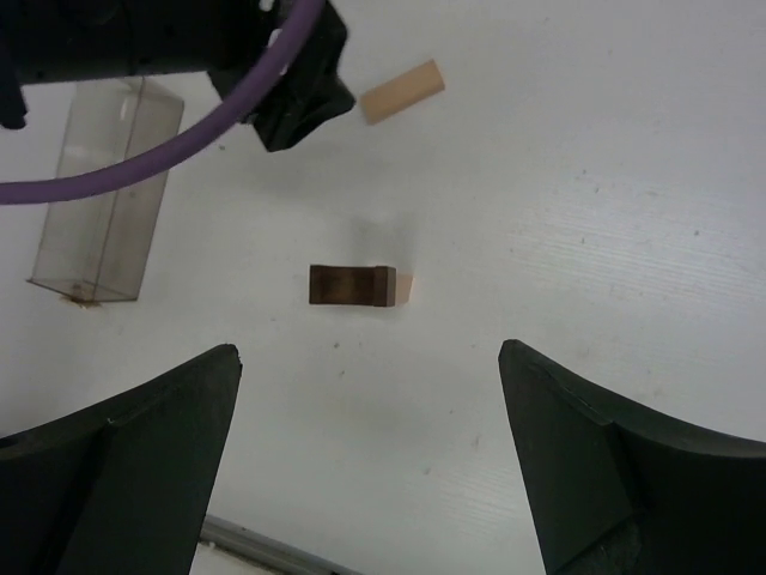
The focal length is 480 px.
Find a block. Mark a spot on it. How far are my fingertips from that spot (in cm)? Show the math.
Where the fingertips would meet: at (368, 352), depth ≈ 14.9 cm
Block: at (421, 83), depth ≈ 42.3 cm
Ahead = object depth - fingertip depth = 42.3 - 14.9 = 27.4 cm
Right of the fingertips ≈ 3.8 cm
Down from the fingertips ≈ -20.6 cm
Straight-line distance = √(ahead² + right² + down²) = √(27.4² + 3.8² + (-20.6)²) = 34.5 cm
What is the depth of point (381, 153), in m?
0.45
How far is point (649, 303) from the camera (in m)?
0.39
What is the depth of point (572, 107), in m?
0.41
